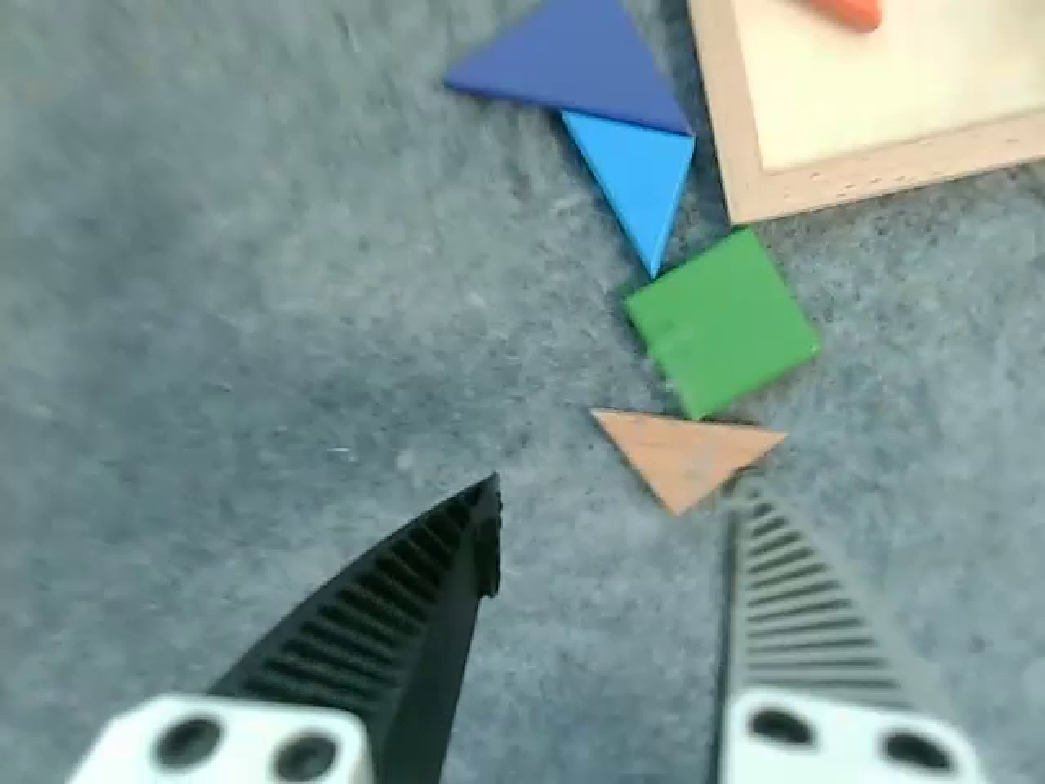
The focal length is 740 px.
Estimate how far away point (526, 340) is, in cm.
20.6
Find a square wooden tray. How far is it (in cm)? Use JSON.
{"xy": [768, 178], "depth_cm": 18.2}
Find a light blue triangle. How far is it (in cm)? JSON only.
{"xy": [640, 172], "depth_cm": 18.8}
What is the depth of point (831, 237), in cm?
18.8
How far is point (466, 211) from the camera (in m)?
0.208
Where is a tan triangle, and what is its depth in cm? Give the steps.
Position in the image: (684, 456)
Opposite edges: (676, 515), (687, 419)
Size in pixels = sqrt((687 - 676)^2 + (515 - 419)^2) = 97 px
Physical size: about 2.5 cm
Depth = focal length * physical size / size in pixels = 740 * 2.5 / 97 = 19.1 cm
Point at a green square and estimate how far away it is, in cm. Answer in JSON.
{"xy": [722, 322], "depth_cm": 18.6}
